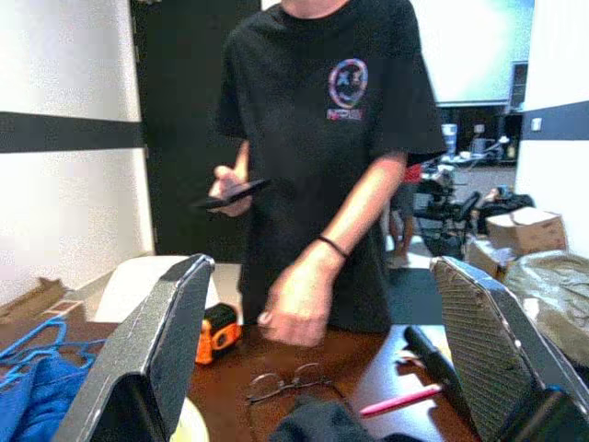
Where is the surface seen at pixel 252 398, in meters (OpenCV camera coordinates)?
(-0.068, 0.269, 0.571)

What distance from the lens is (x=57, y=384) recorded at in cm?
46.0

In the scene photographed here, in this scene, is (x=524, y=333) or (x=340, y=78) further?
(x=340, y=78)

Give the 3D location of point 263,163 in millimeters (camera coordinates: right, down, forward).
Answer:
(-69, -117, 776)

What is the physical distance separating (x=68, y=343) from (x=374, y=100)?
0.745 m

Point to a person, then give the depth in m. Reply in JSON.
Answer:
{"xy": [335, 137], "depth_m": 0.708}

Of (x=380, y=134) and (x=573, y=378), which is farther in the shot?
(x=380, y=134)

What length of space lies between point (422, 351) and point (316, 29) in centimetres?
60.0

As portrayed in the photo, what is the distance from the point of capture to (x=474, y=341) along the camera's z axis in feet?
0.294

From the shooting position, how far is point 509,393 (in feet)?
0.245

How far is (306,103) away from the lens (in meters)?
0.715

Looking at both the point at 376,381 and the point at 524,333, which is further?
the point at 376,381

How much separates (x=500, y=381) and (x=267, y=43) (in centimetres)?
75.5

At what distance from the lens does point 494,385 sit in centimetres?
8.0

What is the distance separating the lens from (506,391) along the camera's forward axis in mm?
76

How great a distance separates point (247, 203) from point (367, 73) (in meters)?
0.361

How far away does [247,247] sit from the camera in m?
0.857

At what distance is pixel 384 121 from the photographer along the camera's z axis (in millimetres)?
699
